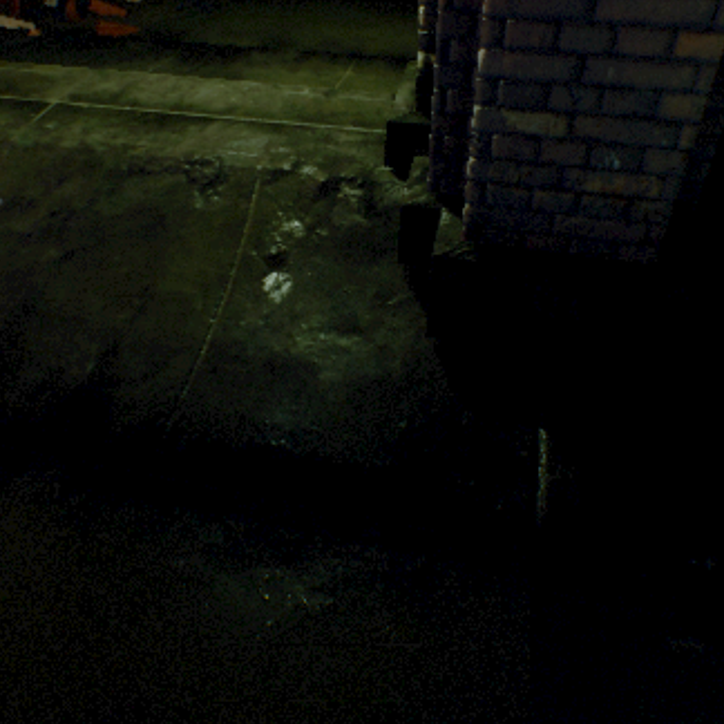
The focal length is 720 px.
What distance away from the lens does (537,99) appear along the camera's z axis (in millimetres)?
2069

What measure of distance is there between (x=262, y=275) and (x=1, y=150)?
148cm

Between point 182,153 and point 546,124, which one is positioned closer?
point 546,124

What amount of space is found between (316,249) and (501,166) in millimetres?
946

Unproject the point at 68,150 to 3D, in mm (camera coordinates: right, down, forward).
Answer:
(-1371, -995, 3174)

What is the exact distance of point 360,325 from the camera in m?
2.79

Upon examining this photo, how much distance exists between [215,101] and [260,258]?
1.09 metres

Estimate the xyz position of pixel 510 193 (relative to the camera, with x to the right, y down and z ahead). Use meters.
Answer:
(0.50, -0.58, 2.33)

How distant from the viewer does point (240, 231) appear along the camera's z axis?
2996 millimetres

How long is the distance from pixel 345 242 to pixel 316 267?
0.16 m

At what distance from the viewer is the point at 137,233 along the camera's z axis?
3033 mm

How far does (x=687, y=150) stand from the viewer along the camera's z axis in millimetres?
2104

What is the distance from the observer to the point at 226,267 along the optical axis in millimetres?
2941

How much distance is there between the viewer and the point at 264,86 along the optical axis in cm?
359

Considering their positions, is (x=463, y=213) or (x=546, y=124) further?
(x=463, y=213)

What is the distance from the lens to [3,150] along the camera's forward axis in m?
3.21

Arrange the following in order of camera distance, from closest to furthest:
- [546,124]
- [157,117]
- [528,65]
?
[528,65] → [546,124] → [157,117]

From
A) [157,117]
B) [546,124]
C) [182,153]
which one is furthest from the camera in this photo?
[157,117]

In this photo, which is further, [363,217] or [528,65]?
[363,217]

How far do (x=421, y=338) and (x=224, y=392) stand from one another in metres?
0.76

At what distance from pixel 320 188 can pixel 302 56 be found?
2136 mm

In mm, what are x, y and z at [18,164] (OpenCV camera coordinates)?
(-1604, -935, 3187)

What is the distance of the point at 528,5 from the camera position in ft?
6.13
